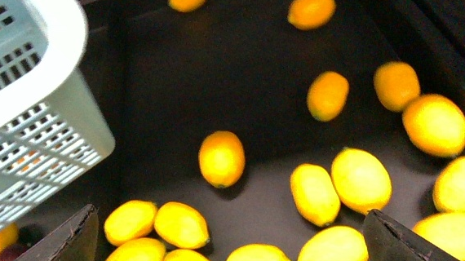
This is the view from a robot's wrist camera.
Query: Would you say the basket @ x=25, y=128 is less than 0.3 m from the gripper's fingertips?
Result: yes
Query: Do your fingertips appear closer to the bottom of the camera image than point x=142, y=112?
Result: yes
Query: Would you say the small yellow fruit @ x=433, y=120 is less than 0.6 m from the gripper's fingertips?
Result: yes
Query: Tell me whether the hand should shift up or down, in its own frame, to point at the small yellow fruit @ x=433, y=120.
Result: down
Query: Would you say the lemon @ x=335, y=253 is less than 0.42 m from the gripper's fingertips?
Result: yes
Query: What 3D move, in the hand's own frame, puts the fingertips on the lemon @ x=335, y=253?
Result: 0.123 m to the right, 0.184 m down and 0.151 m forward
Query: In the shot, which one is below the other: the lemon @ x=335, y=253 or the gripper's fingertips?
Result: the lemon @ x=335, y=253
